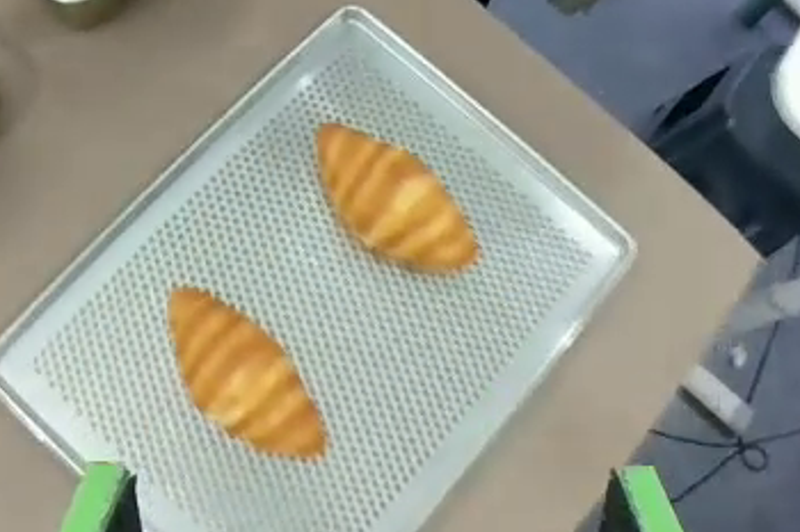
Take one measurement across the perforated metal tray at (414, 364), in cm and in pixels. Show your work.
Real size ≈ 30.8 cm
Edges: (154, 182), (472, 460)
Size in the image = √((472 - 154)² + (460 - 182)²) = 422 px
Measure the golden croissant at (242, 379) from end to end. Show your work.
Real size ≈ 13.6 cm
Edges: (169, 318), (324, 447)
Size in the image = √((324 - 169)² + (447 - 318)²) = 202 px
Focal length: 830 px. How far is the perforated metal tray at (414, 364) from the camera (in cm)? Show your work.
Distance from the camera = focal length · real size / size in the image = 830 · 30.8 / 422 = 60.6 cm
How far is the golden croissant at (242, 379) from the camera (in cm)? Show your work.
Distance from the camera = focal length · real size / size in the image = 830 · 13.6 / 202 = 55.9 cm
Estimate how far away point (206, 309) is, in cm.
55.3
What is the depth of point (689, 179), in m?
1.393
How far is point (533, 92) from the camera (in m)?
0.671
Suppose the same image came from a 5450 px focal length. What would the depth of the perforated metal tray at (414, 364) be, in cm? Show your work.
Distance from the camera = focal length · real size / size in the image = 5450 · 30.8 / 422 = 397.8 cm
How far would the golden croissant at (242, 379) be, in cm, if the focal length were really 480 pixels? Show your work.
Distance from the camera = focal length · real size / size in the image = 480 · 13.6 / 202 = 32.3 cm
